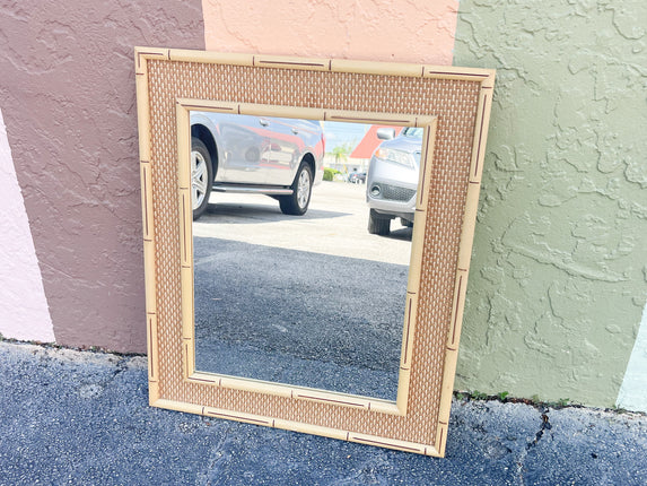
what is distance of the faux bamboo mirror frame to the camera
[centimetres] 102.8 cm.
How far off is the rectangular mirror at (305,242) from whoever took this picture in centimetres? 112.2 cm.
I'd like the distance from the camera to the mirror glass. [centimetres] 112.5 cm.
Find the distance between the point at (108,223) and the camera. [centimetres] 124.9 cm.
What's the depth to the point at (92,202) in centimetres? 124.1 cm.
